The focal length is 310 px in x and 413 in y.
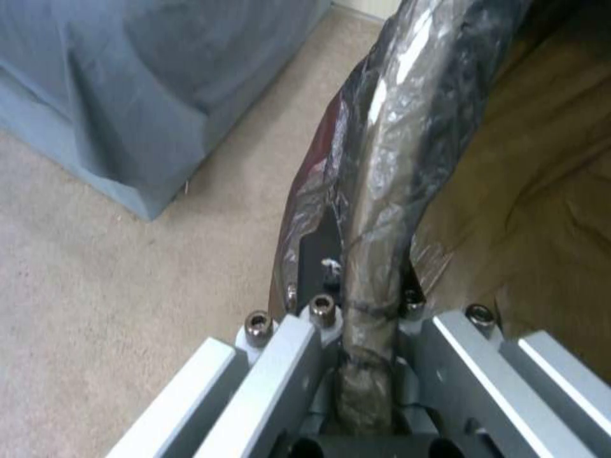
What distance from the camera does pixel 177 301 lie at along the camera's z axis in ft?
1.552

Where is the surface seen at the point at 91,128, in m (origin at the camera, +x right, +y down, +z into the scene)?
(-0.247, -0.092, 0.360)

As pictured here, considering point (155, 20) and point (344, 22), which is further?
point (344, 22)

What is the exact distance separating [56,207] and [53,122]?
12.4 cm

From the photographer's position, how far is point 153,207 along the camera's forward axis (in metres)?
0.522

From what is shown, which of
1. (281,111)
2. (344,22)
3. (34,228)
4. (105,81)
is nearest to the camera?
(105,81)

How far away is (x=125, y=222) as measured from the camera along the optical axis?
53.6cm

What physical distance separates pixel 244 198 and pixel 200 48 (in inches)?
8.13

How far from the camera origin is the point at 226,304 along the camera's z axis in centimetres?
47.6

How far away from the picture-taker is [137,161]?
1.339 ft

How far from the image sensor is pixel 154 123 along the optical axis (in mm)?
380

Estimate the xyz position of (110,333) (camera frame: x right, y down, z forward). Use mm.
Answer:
(-276, 105, 441)

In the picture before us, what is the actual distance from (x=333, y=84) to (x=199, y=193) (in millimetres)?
384

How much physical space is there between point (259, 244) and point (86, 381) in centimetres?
27.5

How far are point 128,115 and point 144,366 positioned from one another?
0.806 ft

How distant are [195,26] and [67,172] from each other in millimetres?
364

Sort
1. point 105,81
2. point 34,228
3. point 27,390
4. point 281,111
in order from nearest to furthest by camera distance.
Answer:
point 105,81 → point 27,390 → point 34,228 → point 281,111

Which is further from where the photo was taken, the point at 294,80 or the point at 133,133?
the point at 294,80

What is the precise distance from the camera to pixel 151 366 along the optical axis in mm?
423

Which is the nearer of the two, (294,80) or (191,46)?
(191,46)

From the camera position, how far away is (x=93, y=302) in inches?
18.22

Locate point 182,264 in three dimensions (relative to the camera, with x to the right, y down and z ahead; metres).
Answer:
(-0.197, 0.036, 0.502)

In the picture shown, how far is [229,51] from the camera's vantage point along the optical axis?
0.485m
